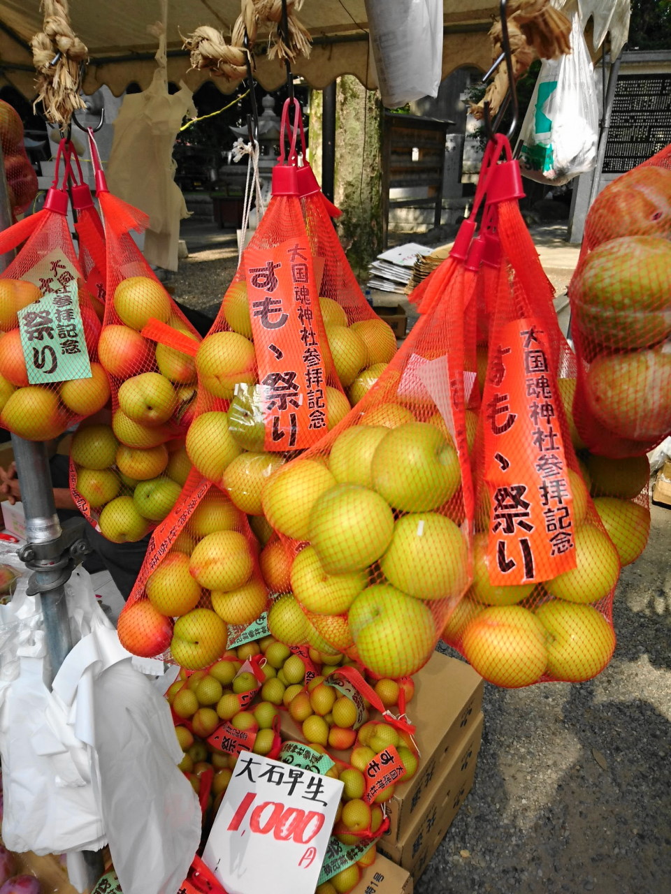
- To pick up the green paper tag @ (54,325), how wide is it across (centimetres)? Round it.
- 5 cm
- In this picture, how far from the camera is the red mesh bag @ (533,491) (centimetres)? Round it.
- 48 cm
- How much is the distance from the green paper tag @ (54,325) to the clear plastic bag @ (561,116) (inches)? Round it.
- 34 in
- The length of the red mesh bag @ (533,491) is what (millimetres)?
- 362 mm
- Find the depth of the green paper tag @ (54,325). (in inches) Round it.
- 24 in
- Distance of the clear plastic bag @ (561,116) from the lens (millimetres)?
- 1109 mm
